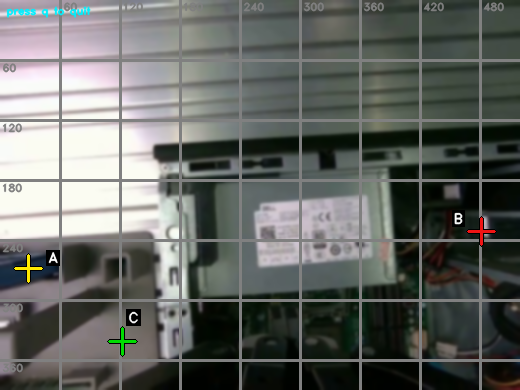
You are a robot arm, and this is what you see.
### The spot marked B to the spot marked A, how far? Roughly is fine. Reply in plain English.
Straight-line distance, the spot marked B to the spot marked A: 0.47 m.

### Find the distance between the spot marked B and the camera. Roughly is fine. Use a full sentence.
The camera is separated from the spot marked B by 0.37 m.

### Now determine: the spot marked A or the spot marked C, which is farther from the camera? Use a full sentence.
Checking the spot marked A against the spot marked C, the farther from the camera turns out to be the spot marked C.

